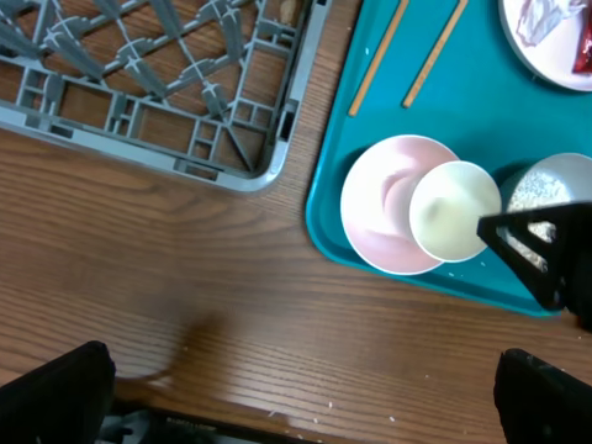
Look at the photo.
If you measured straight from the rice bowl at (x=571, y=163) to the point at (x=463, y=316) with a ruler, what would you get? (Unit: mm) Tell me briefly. They're about 180 mm apart.
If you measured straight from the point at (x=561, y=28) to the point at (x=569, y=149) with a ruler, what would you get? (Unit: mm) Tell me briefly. They're about 119 mm apart.
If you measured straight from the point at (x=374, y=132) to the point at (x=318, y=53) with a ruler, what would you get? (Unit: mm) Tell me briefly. They're about 89 mm apart.
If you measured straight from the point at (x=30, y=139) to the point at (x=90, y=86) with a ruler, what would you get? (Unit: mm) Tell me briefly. They're about 72 mm apart.
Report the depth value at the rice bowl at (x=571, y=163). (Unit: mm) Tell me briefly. Around 364 mm.
